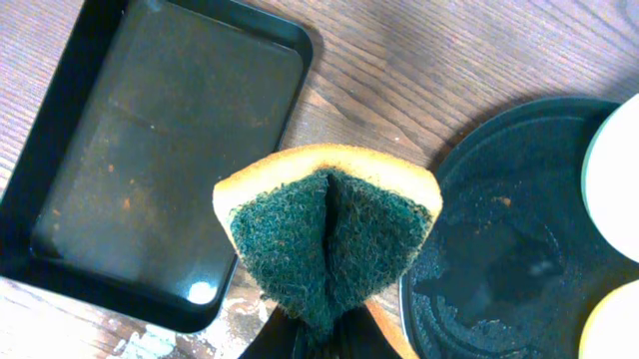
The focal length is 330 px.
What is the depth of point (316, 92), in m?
0.311
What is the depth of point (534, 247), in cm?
31.9
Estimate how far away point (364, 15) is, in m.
0.318
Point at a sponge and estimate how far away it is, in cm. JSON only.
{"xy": [329, 208], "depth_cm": 7.2}
